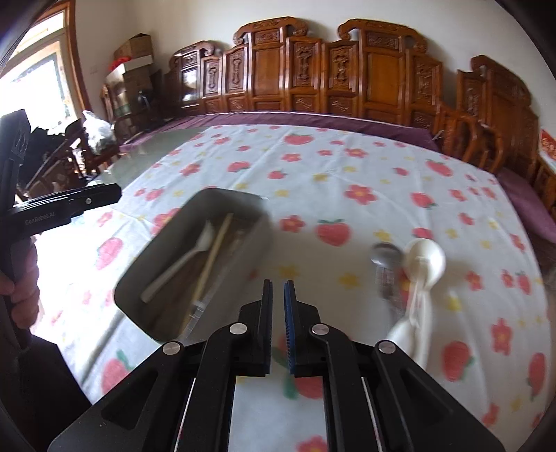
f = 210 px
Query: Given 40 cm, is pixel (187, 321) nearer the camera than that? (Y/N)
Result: Y
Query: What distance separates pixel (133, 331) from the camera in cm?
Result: 20.6 cm
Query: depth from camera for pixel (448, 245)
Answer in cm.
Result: 25.1 cm
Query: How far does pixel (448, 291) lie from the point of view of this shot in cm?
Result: 20.2 cm
